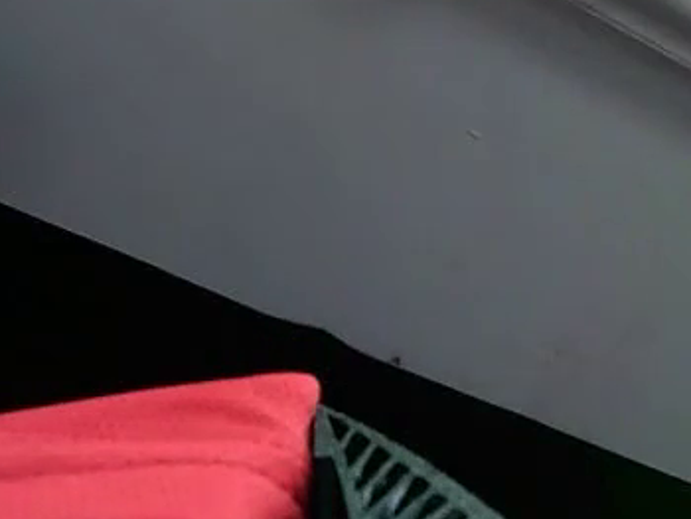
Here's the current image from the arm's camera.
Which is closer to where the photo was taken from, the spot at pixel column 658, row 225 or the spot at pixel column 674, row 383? spot at pixel column 658, row 225
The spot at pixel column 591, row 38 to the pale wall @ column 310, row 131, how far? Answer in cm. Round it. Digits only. 13
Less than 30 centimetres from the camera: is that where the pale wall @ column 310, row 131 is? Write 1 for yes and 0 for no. 0
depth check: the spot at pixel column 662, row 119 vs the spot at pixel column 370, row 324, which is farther spot at pixel column 370, row 324
